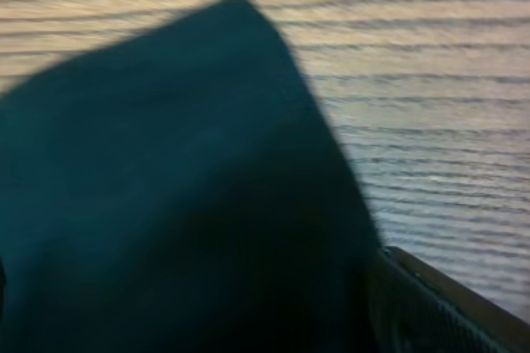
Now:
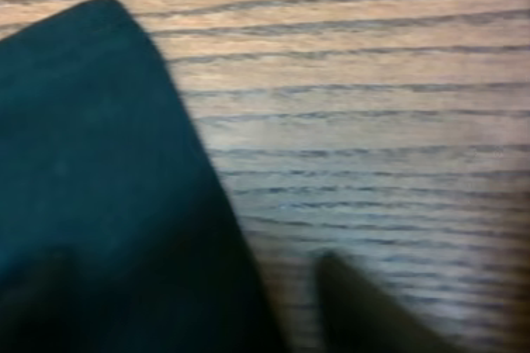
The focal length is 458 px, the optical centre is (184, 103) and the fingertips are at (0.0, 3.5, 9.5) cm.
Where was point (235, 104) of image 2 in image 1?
[341, 88]
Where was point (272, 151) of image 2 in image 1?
[373, 128]
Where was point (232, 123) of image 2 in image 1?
[339, 103]
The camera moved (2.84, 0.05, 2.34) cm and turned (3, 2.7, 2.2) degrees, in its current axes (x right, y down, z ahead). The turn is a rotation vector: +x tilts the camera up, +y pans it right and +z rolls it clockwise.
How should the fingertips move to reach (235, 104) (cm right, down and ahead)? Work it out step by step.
In image 1: (341, 88)
Lens distortion: small
Without the rotation = (341, 88) rotated by (-3, -2.7, -2.2) degrees = (317, 107)
Disparity in x = 317 − 235 = 82 px
Pixels from centre = 317 − 184 = 133 px
Depth = (focal length × move right − pixels from centre × move ahead) ÷ disparity = (458 × 2.84 − 133 × 2.34) ÷ 82 = (1300.72 − 311.22) ÷ 82 = 989.5 ÷ 82 = 12.1 cm
Right of the camera = (x − centre x) × depth ÷ focal length = (235 − 184) × 12.1 ÷ 458 = 1.3 cm
Down from the camera = (y − centre y) × depth ÷ focal length = (104 − 103) × 12.1 ÷ 458 = 0.0 cm
Offset = (right, down, depth) − fingertips = (1.3, 0.0, 12.1) − (0.0, 3.5, 9.5) = (1.3, -3.5, 2.6) cm
If I closed now, would that point be between the fingertips? no
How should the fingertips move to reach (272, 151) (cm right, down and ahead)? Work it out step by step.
In image 1: (373, 128)
Lens distortion: small
Without the rotation = (373, 128) rotated by (-3, -2.7, -2.2) degrees = (350, 145)
Disparity in x = 350 − 272 = 78 px
Pixels from centre = 350 − 184 = 166 px
Depth = (focal length × move right − pixels from centre × move ahead) ÷ disparity = (458 × 2.84 − 166 × 2.34) ÷ 78 = (1300.72 − 388.44) ÷ 78 = 912.28 ÷ 78 = 11.7 cm
Right of the camera = (x − centre x) × depth ÷ focal length = (272 − 184) × 11.7 ÷ 458 = 2.2 cm
Down from the camera = (y − centre y) × depth ÷ focal length = (151 − 103) × 11.7 ÷ 458 = 1.2 cm
Offset = (right, down, depth) − fingertips = (2.2, 1.2, 11.7) − (0.0, 3.5, 9.5) = (2.2, -2.3, 2.2) cm
If I closed now, would that point be between the fingertips? no
